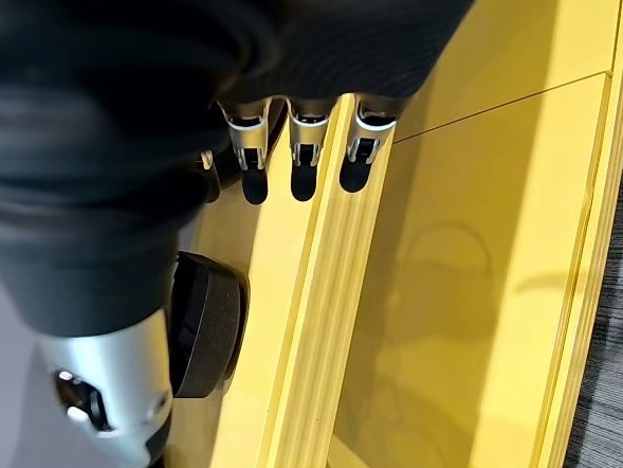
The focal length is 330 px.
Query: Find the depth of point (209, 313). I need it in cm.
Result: Roughly 25.2 cm.
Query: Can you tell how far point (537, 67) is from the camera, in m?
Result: Roughly 0.426 m.
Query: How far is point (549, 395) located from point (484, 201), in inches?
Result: Roughly 9.1 in.
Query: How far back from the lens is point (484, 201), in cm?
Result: Roughly 45.2 cm.
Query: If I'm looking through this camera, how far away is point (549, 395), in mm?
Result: Roughly 356 mm.
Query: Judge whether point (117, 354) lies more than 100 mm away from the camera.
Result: Nope.
